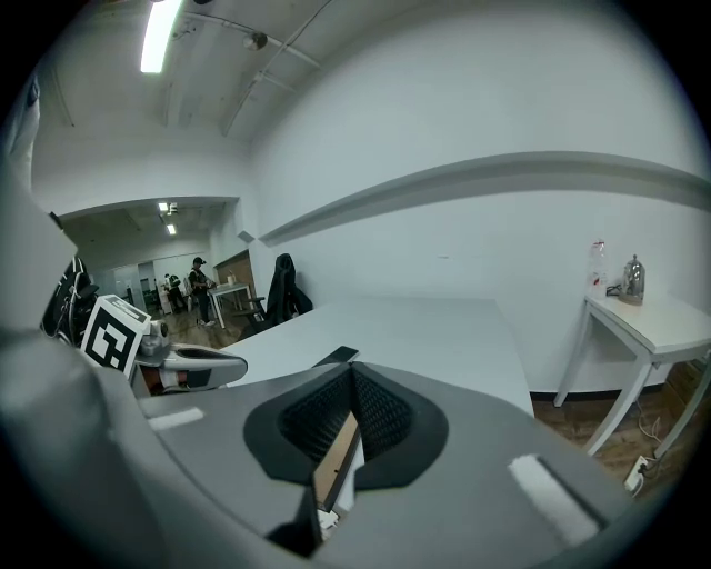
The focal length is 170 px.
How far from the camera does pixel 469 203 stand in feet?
2.484

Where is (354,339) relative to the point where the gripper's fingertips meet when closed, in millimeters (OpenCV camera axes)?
(3, 156, 494)

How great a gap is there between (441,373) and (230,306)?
5310mm

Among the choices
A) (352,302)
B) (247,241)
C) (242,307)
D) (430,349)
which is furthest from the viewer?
(242,307)

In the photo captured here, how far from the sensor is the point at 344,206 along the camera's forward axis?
1247mm

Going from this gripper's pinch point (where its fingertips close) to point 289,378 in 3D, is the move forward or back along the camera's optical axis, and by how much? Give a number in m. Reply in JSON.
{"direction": "back", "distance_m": 0.025}

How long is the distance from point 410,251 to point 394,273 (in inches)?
7.41

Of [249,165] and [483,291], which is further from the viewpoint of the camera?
[249,165]

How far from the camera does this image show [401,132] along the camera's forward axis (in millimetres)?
741

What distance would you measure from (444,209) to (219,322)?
409.8 centimetres

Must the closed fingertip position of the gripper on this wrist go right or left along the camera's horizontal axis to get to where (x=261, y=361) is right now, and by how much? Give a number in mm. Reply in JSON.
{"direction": "left", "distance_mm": 314}

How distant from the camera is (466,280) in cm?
86.0

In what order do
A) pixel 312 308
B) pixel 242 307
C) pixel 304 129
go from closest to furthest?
pixel 304 129
pixel 312 308
pixel 242 307

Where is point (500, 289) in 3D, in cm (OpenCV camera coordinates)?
(78.8, 3.6, 74.9)

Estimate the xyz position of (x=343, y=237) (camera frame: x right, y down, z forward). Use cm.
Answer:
(-9.9, -37.1, 133.0)

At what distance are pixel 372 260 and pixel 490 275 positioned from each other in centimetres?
76.5

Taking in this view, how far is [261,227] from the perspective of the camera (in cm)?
190.2

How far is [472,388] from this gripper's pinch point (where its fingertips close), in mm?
368

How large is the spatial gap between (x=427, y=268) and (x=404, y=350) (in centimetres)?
65.2

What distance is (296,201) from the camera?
54.91 inches

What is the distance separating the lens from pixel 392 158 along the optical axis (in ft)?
2.670

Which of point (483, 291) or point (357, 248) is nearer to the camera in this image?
point (483, 291)

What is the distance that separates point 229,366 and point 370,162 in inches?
45.00

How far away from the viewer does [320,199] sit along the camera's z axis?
3.954 feet

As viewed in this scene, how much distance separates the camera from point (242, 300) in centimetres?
339.9

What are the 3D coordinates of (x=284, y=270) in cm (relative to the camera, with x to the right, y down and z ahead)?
(-64.0, -11.1, 143.9)
